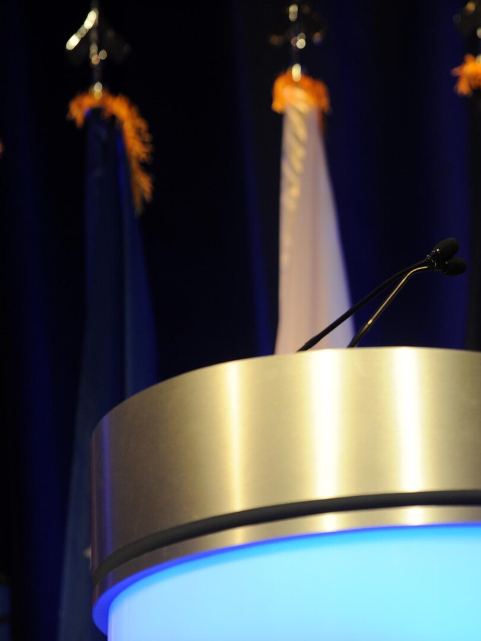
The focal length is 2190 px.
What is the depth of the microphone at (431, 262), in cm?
350.6
